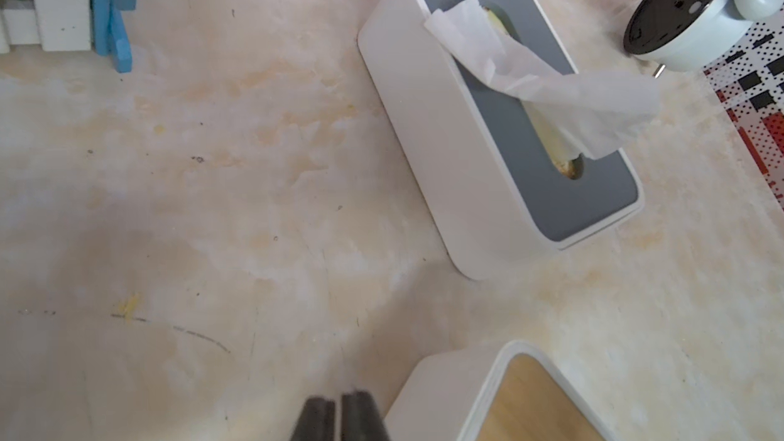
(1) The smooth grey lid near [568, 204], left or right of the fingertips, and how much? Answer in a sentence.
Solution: The sideways correction needed to align the end effector with the smooth grey lid near [568, 204] is 12.8 cm right.
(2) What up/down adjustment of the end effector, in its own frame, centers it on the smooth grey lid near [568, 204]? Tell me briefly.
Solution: Move the gripper 2.7 cm down.
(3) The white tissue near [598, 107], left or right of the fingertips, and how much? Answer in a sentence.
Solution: The sideways correction needed to align the end effector with the white tissue near [598, 107] is 12.5 cm right.
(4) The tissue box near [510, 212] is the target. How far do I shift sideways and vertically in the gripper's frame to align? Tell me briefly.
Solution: You'd move 9.0 cm right and 2.3 cm down.
